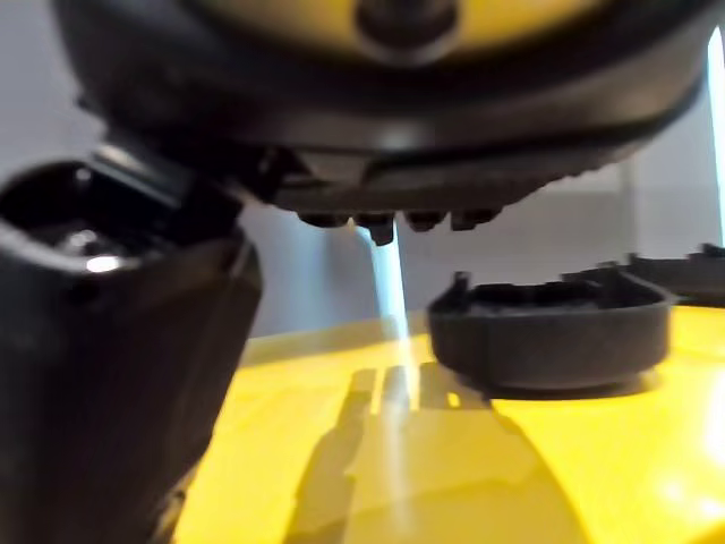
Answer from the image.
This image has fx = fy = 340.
Prompt: Determine whether the point at (596, 339) or the point at (600, 434) is closer to the camera.
Response: The point at (600, 434).

Prompt: If I'm looking through this camera, how far away is the point at (168, 474)? [cm]
Response: 6.4 centimeters.

Prompt: Between the point at (377, 417) and the point at (78, 408), what's closest to the camera?
Response: The point at (78, 408).

Prompt: How far does the camera sit from the point at (368, 468)? [cm]
Response: 12.4 centimeters.

